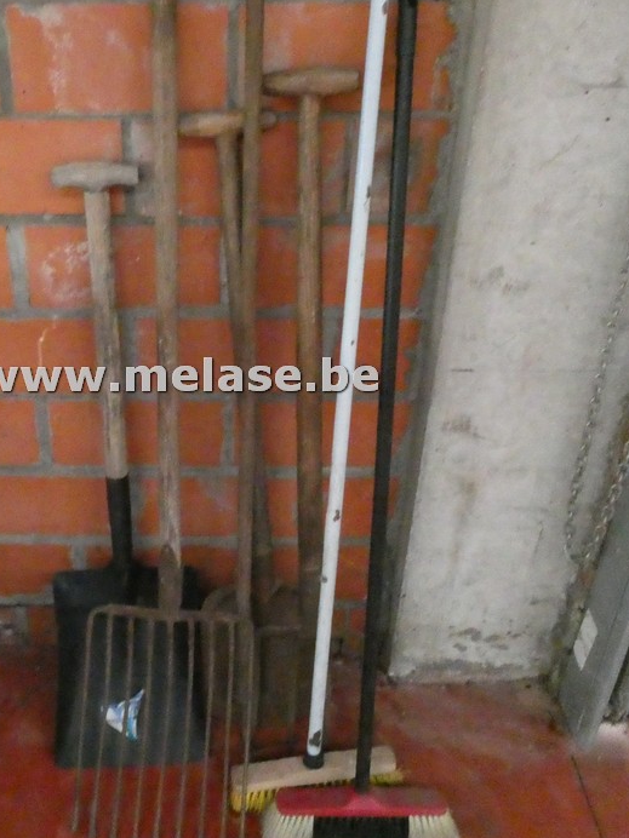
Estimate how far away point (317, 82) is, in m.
1.17
